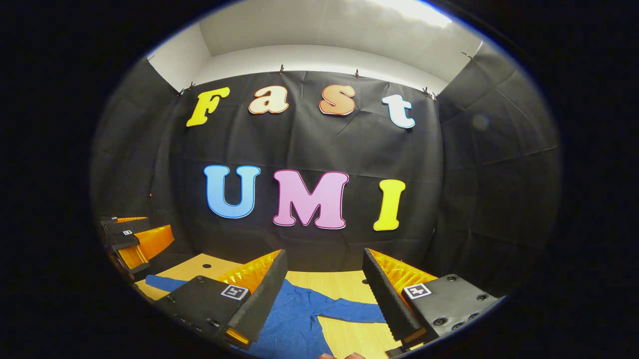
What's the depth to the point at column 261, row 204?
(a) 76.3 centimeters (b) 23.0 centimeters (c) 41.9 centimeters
(a) 76.3 centimeters
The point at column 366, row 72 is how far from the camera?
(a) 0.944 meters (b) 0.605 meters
(a) 0.944 meters
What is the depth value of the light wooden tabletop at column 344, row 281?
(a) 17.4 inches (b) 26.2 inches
(b) 26.2 inches
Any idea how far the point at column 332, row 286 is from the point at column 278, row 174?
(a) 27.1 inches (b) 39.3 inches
(a) 27.1 inches
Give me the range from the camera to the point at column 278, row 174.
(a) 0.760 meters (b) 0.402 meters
(a) 0.760 meters
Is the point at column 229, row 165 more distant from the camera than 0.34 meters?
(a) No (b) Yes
(b) Yes
